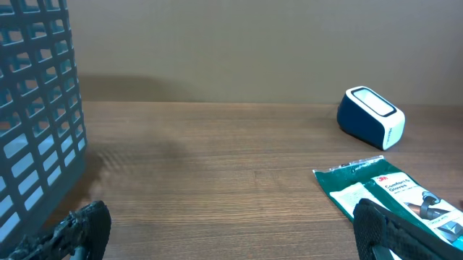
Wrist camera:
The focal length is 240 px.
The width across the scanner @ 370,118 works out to 131 mm.
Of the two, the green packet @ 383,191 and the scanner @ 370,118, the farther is the scanner.
